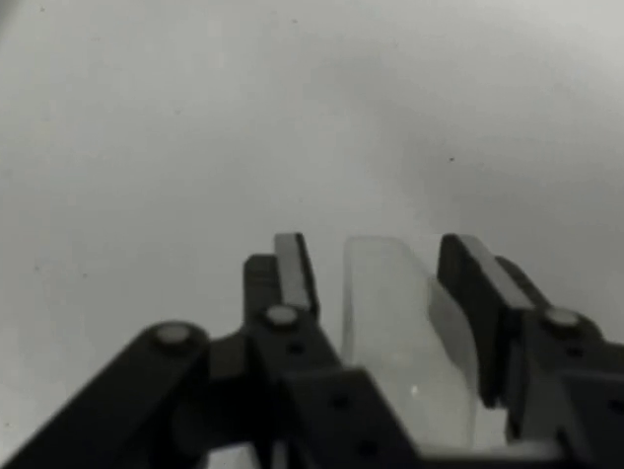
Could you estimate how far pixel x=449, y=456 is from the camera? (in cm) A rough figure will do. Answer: about 10 cm
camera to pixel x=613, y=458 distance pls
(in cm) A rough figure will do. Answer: about 9 cm
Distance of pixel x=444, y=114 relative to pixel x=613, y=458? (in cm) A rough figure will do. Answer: about 18 cm
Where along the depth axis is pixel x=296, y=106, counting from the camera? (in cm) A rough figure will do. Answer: about 25 cm
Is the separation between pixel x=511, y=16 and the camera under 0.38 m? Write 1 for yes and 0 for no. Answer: 1
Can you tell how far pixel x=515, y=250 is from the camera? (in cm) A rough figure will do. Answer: about 26 cm
